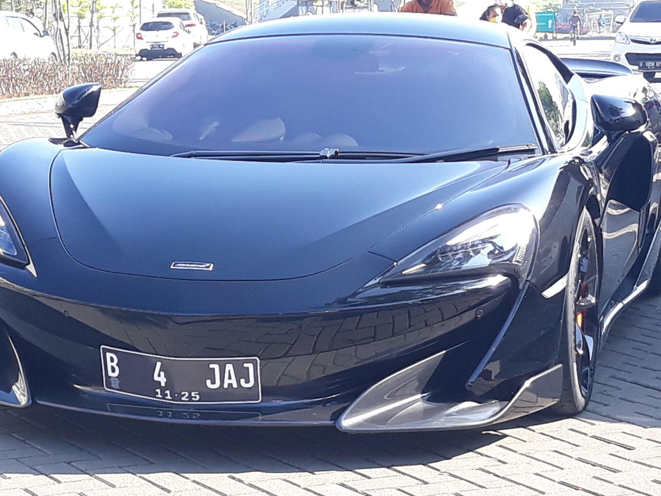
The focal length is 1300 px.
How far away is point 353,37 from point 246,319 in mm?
1839

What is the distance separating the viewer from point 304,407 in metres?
3.82

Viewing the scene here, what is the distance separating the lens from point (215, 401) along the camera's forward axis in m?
3.82

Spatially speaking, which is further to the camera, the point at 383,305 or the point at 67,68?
the point at 67,68

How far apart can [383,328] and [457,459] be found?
0.55m

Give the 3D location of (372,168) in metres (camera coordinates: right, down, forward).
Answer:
(0.14, -0.26, 4.36)

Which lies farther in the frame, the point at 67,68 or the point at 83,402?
the point at 67,68

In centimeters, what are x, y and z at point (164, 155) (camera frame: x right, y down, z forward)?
(-59, -33, 462)

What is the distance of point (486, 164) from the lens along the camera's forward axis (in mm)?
4401

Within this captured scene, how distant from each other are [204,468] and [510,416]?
3.11 feet

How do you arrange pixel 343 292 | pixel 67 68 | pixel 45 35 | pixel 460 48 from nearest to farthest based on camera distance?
pixel 343 292 → pixel 460 48 → pixel 67 68 → pixel 45 35

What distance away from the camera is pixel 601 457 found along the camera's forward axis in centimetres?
407

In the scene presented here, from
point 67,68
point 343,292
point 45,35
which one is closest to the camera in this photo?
point 343,292

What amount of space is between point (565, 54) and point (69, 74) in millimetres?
29253

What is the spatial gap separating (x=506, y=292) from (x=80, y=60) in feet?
75.9

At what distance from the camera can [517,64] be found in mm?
5060

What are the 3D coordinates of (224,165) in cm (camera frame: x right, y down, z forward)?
(-36, -28, 445)

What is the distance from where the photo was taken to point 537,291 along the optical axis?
3.97 m

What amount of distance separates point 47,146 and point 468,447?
1944 millimetres

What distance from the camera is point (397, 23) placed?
5379 millimetres

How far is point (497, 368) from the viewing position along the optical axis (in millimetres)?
3903

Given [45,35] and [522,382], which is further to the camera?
[45,35]

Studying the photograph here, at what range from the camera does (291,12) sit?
67.4 m
